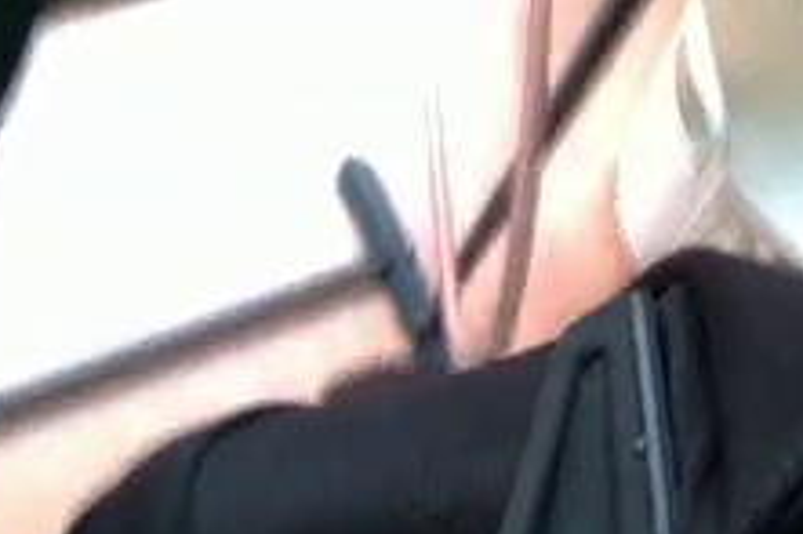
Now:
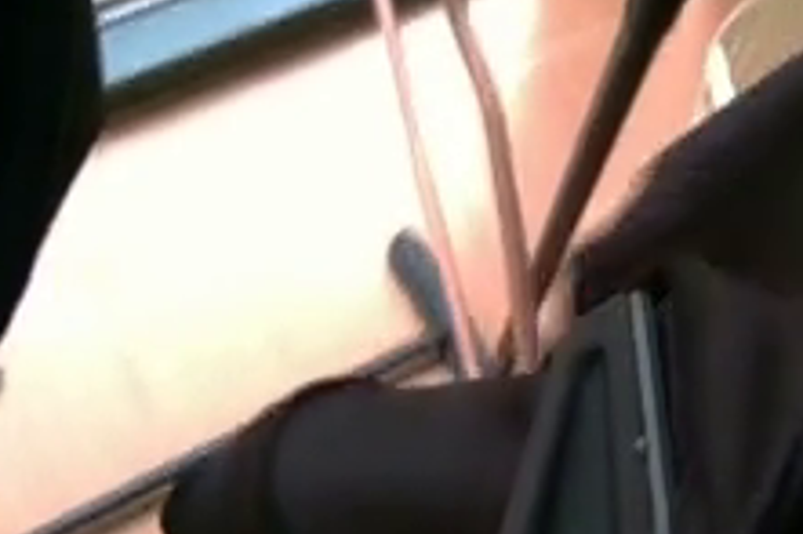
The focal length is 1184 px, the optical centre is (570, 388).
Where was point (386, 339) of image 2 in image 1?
[330, 261]
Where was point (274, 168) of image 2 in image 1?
[229, 74]
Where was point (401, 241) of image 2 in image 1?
[351, 167]
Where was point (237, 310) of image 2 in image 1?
[179, 214]
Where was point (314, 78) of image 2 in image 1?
out of view
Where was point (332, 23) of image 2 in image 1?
out of view
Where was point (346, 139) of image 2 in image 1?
[307, 54]
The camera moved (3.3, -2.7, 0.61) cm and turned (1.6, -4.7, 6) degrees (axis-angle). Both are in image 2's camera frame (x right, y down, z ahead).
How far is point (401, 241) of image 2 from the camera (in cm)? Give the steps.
Match in image 1: (351, 167)
Lens distortion: small
Corrected for the turn = (351, 167) rotated by (-1.6, 4.7, -6) degrees = (431, 222)
Shift in x = 431 − 401 = 30 px
Pixels from centre = 431 − 570 = -139 px
Depth = (focal length × move right − pixels from centre × move ahead) / shift = (1184 × 3.3 − (-139) × 0.61) / 30 = (3907.2 − (-84.79)) / 30 = 3991.99 / 30 = 133.1 cm
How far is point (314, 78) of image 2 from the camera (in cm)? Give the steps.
Match in image 1: out of view, so can't triangulate
Estimated depth ≈ 136.4 cm
